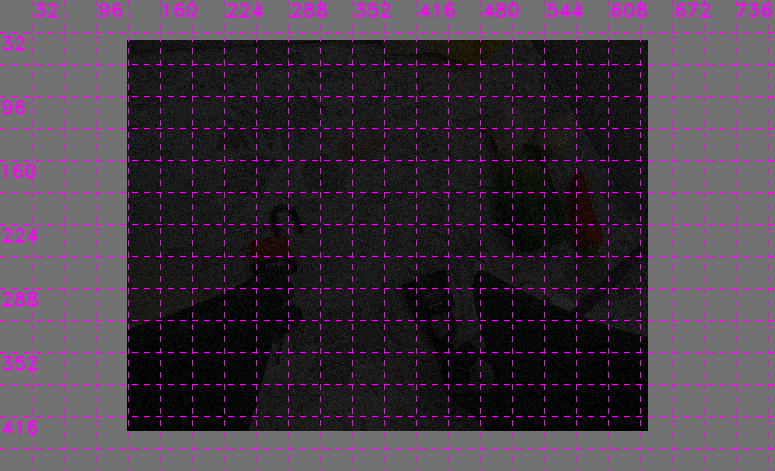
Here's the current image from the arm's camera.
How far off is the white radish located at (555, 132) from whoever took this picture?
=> 0.525 m
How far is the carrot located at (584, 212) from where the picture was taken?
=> 0.520 m
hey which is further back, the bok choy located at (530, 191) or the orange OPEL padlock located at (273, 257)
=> the bok choy
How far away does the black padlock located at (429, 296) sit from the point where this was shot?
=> 0.383 m
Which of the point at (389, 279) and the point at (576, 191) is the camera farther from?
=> the point at (576, 191)
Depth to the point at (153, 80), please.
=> 0.377 m
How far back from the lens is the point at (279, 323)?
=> 0.334 m
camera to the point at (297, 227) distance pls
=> 0.376 m
